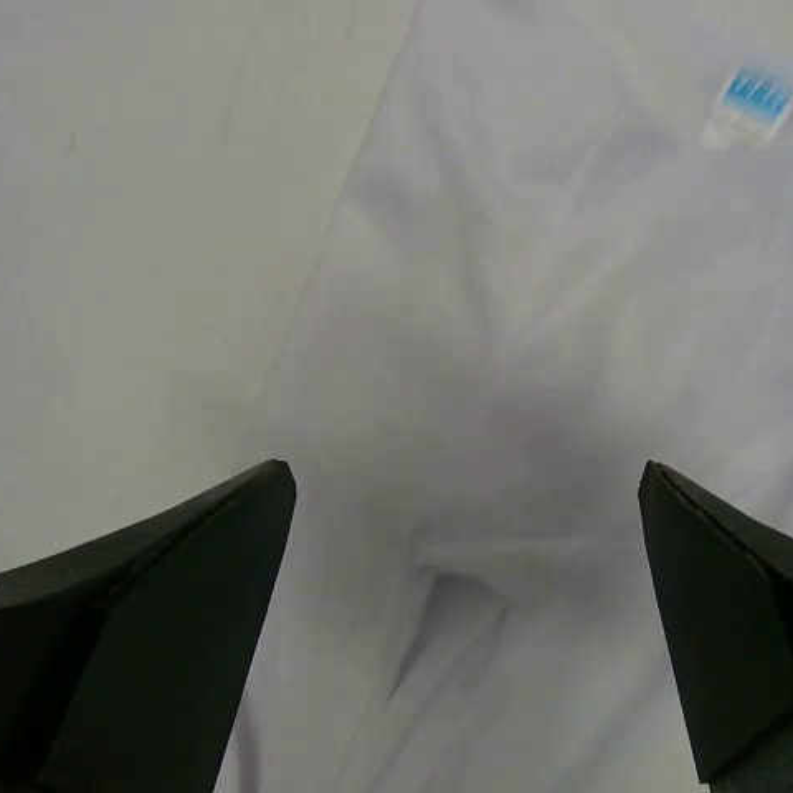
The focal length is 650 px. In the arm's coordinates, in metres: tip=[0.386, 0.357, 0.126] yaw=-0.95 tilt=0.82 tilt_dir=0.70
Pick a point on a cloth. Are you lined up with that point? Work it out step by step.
Cloth: pixel (564, 293)
Where the gripper would land if lowered straight down: (499, 429)
Offset right in the picture ≈ 0.024 m
Offset up in the picture ≈ 0.052 m
Picture right, in the arm's axes = (cos(yaw), sin(yaw)) = (cos(-0.95), sin(-0.95)) = (0.582, -0.813)
Picture up, in the arm's axes = (-sin(yaw), cos(yaw)) = (0.813, 0.582)
Move = offset right · picture right + offset up · picture up = 0.024 · (0.582, -0.813) + 0.052 · (0.813, 0.582) = (0.056, 0.011) m
New position = tip + move = (0.386, 0.357) + (0.056, 0.011) = (0.442, 0.368) m
Length of the move = √(0.056² + 0.011²) = 0.057 m
Lined up (within 0.02 m)? 0.057 ≥ 0.02, so no
